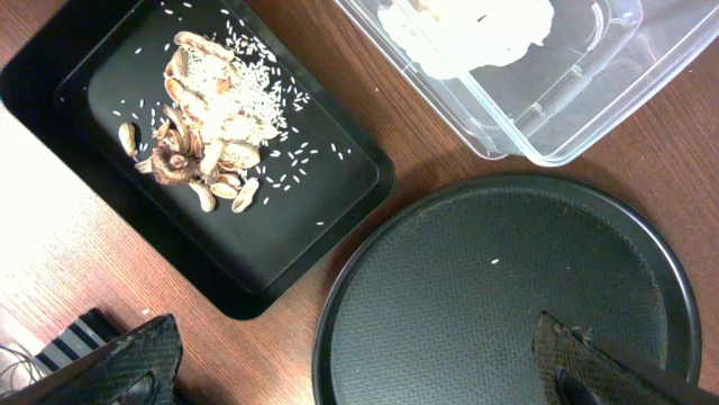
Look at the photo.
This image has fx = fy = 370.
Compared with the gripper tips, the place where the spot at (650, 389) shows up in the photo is lower.
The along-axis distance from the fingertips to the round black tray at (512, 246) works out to 22 cm.
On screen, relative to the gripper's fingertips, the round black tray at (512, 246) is higher.
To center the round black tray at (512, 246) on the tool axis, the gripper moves 14 cm to the right and 12 cm down.
